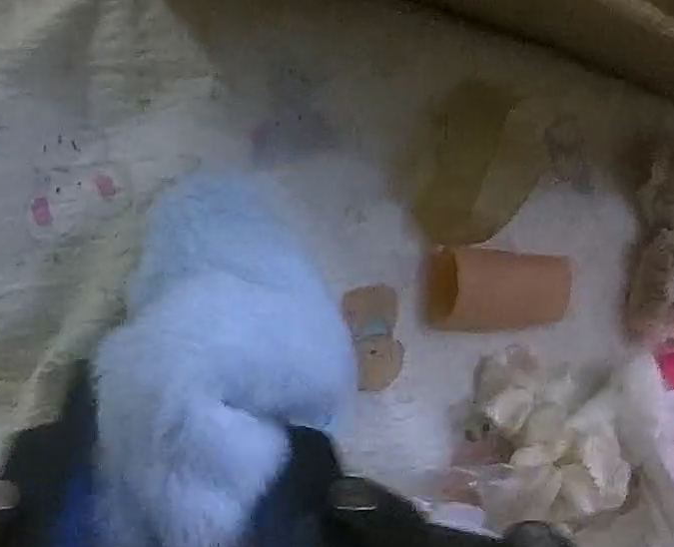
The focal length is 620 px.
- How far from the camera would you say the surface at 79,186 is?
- 12.5 centimeters.
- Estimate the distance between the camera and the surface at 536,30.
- 15.6 centimeters.
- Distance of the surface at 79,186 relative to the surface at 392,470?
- 11.2 centimeters.
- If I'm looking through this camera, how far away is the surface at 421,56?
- 16.7 centimeters.
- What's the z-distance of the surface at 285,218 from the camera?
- 15.1 centimeters.
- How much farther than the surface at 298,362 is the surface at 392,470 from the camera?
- 6.8 centimeters.
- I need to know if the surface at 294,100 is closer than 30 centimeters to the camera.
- Yes.
